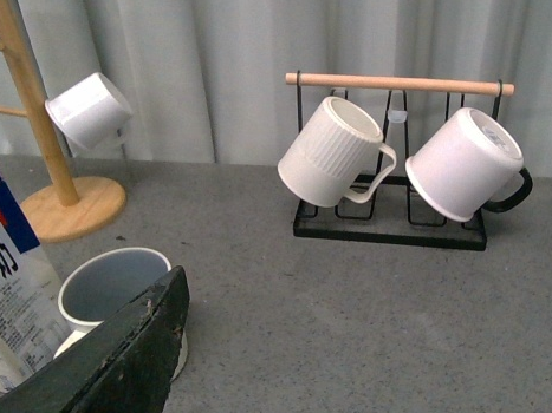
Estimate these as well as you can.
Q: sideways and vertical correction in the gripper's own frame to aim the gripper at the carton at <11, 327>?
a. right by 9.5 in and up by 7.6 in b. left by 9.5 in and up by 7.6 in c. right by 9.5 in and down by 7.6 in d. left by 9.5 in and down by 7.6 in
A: d
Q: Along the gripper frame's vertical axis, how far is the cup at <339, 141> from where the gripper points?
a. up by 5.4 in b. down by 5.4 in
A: b
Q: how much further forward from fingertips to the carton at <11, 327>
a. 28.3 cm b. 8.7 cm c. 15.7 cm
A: c
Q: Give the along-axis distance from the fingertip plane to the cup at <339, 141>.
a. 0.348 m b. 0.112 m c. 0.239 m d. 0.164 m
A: a
